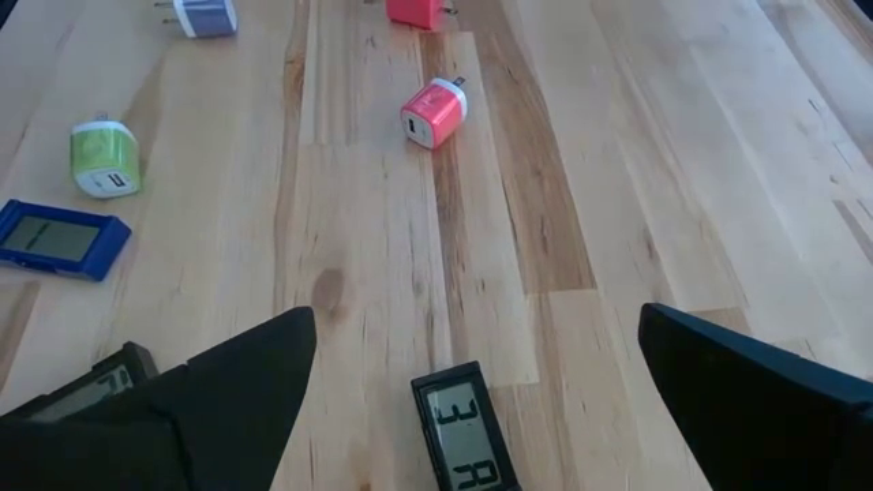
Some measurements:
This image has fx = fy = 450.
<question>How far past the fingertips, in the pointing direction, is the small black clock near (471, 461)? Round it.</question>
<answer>around 6 centimetres</answer>
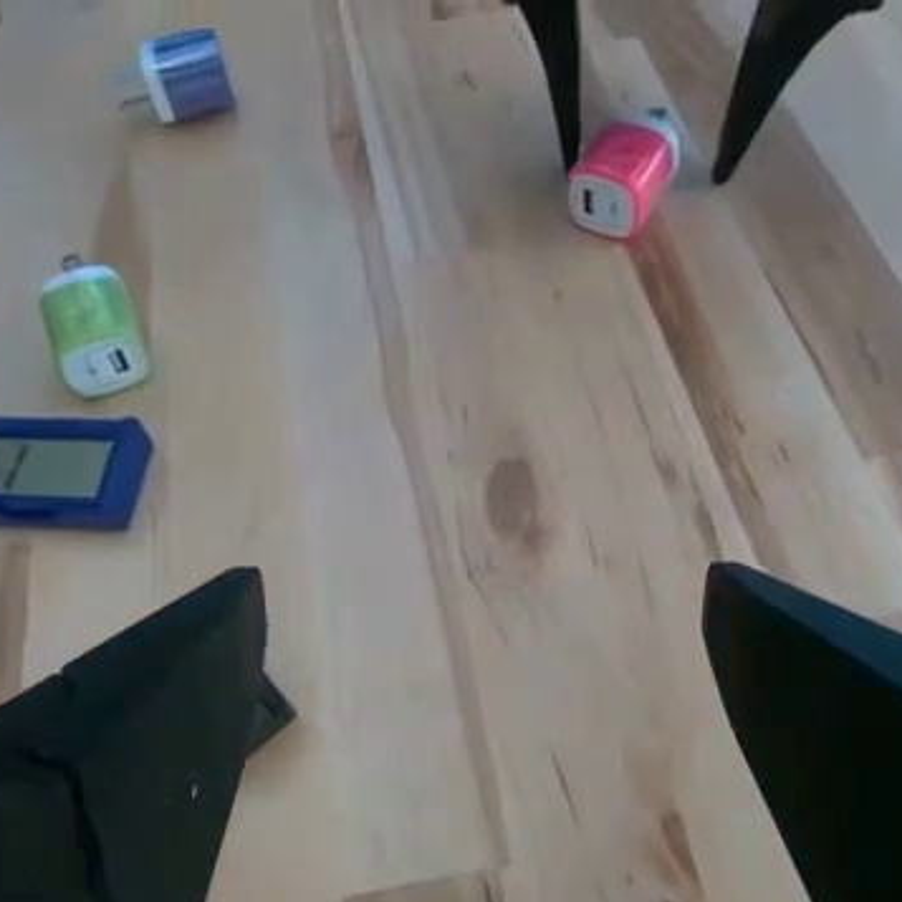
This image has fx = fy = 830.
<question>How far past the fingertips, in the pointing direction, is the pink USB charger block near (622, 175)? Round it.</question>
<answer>around 21 centimetres</answer>
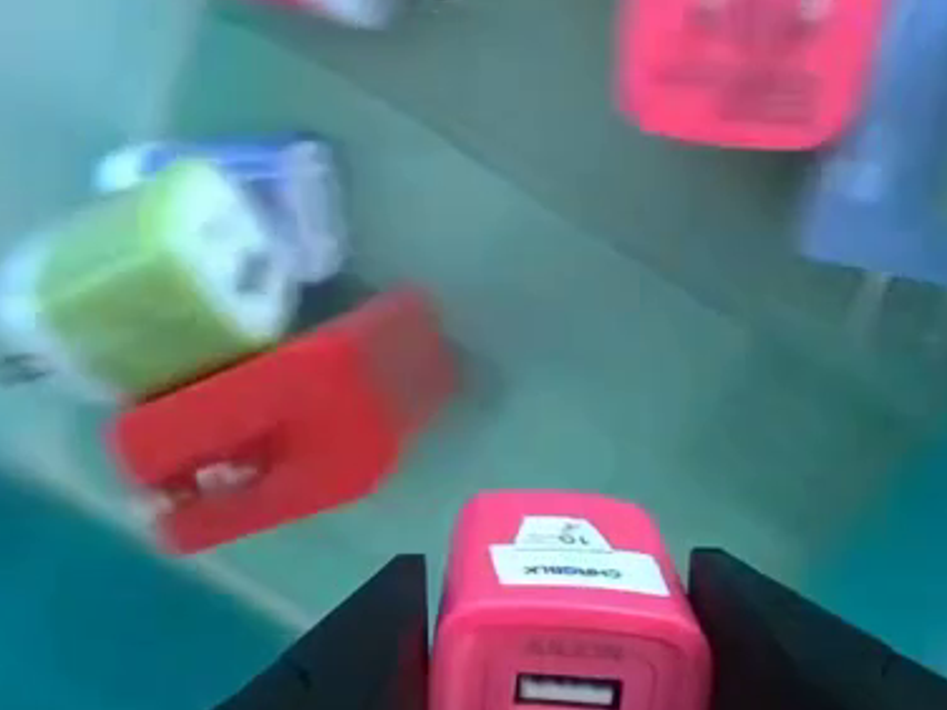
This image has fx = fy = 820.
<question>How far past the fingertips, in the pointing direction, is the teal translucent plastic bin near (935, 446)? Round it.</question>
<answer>around 8 centimetres</answer>
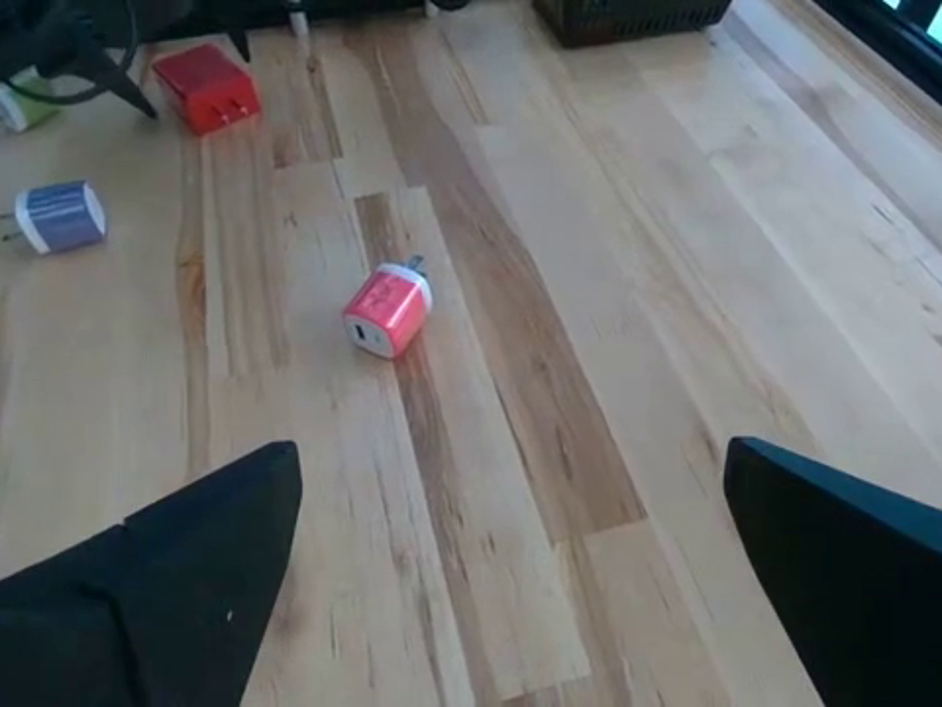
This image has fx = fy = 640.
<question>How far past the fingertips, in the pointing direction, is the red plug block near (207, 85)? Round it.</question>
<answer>around 34 centimetres</answer>
